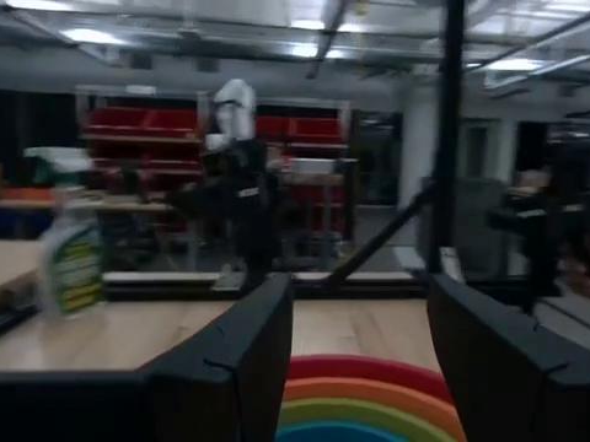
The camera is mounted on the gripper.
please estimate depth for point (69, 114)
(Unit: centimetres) 370.7 cm.
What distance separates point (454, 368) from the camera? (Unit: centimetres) 8.7 cm.
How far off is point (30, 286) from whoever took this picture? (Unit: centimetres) 78.3 cm.
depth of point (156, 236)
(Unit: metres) 3.574 m.
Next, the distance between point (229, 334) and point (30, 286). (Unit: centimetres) 86.5 cm.
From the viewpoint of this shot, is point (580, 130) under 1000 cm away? Yep.
